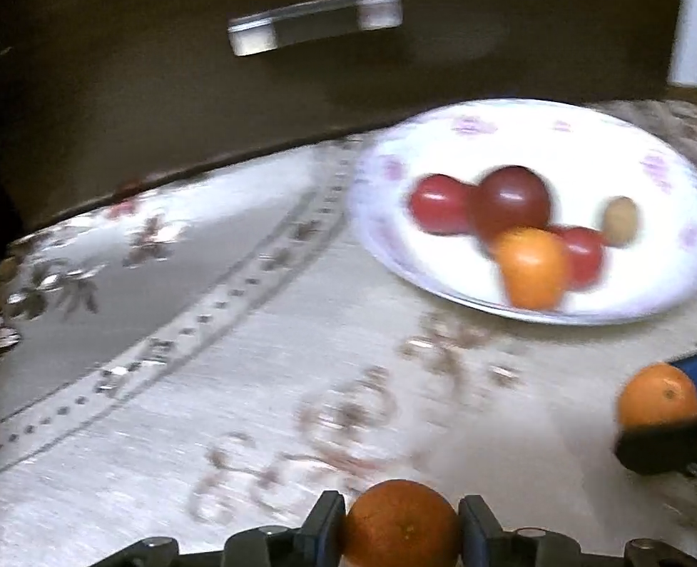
Q1. Check which of the mandarin located at 401,548 and the point at 101,404 is farther from the camera.
A1. the point at 101,404

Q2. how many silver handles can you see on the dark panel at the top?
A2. There is one silver handle.

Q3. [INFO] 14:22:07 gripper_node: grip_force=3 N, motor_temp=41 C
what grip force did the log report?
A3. 3 N

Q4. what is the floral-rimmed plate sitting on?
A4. a patterned, light-colored tablecloth

Q5. Estimate depth: the point at 618,317. Roughly is fine. Spell it out.
A5. eighteen centimetres

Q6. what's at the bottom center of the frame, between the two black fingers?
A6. It's a round orange fruit that looks like a mandarin.

